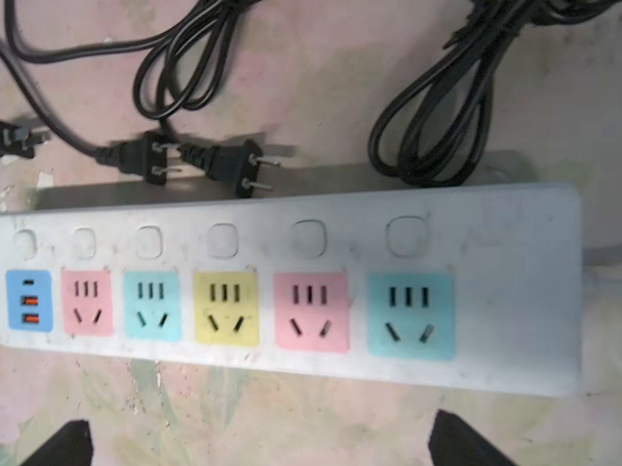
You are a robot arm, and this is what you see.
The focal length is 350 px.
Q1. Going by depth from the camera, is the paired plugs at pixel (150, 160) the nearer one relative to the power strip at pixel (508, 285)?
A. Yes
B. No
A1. B

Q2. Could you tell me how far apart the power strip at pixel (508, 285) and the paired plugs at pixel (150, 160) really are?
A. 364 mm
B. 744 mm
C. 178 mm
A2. C

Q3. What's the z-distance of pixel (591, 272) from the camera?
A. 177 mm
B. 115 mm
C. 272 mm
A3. A

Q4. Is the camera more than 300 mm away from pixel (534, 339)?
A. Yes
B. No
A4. B

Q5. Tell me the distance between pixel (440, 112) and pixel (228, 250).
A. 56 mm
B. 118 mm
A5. B

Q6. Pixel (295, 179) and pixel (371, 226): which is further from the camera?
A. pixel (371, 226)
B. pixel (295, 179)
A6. B

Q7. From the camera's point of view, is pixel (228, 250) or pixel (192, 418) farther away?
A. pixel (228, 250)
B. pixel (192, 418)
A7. B

